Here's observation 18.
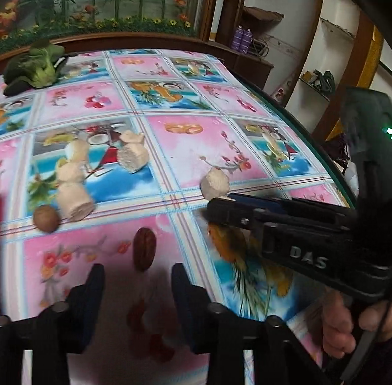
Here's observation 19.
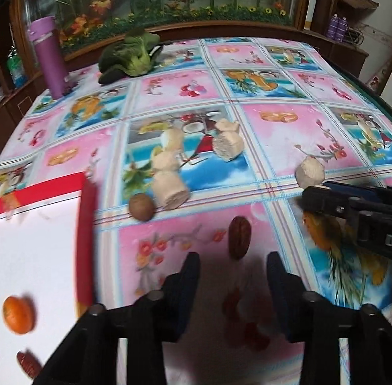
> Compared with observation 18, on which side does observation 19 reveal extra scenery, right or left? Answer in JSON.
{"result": "left"}
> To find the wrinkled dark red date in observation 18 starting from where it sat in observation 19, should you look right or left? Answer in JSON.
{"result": "left"}
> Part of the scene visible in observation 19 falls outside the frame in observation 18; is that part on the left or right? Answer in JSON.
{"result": "left"}
